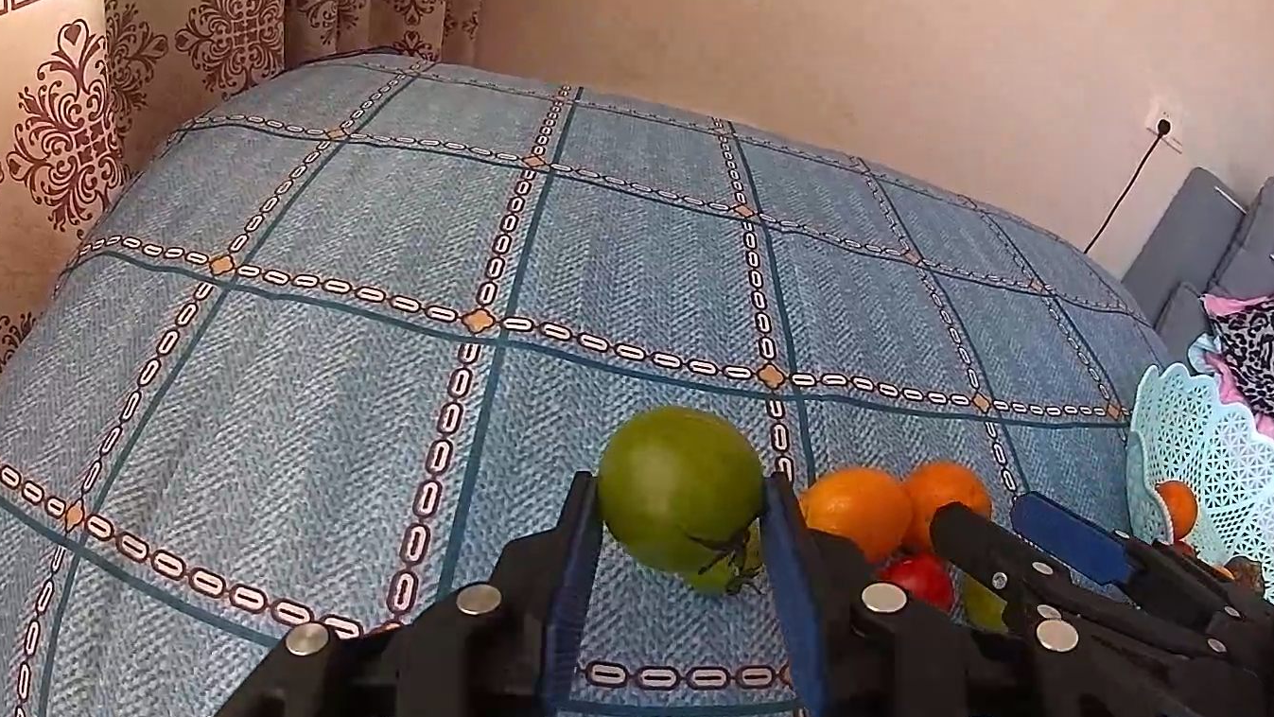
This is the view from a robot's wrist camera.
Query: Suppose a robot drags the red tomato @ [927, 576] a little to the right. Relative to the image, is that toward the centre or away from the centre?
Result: away from the centre
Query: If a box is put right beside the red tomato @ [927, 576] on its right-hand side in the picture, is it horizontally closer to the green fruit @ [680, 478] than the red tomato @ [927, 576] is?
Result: no
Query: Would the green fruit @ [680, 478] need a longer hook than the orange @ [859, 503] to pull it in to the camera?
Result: no
